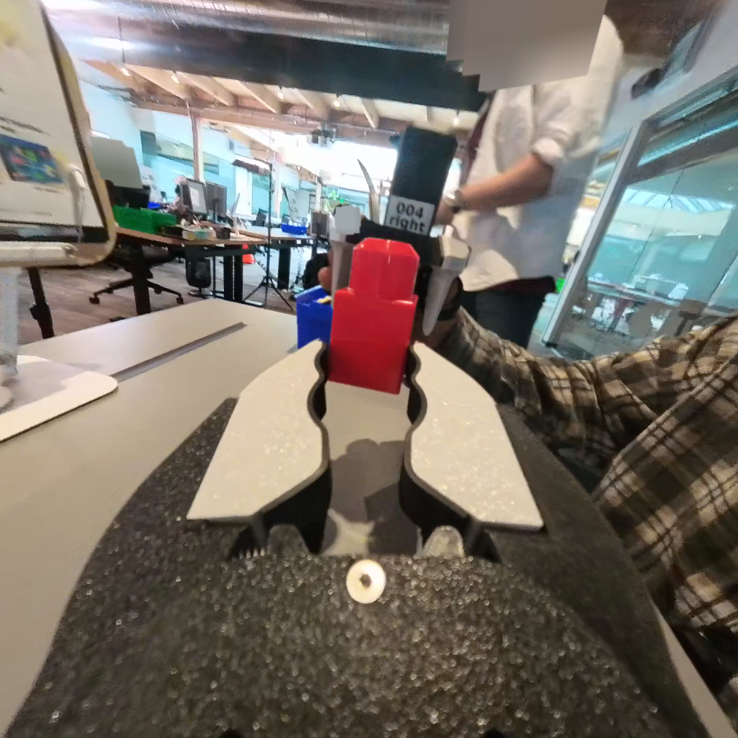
Next, the distance between the point at (x=48, y=72) and the point at (x=152, y=21). [centimeters] Answer in JSON. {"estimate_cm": 557.9}
What depth does the camera see the point at (x=48, y=72) at? [centimeters] Answer in JSON. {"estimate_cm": 30.0}
Depth of the point at (x=88, y=242) from the viewer? [centimeters] Answer in JSON. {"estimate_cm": 34.7}
Measure how far the point at (x=718, y=224) and the point at (x=88, y=242) are from each other. [centimeters] Answer in JSON. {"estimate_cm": 354.3}
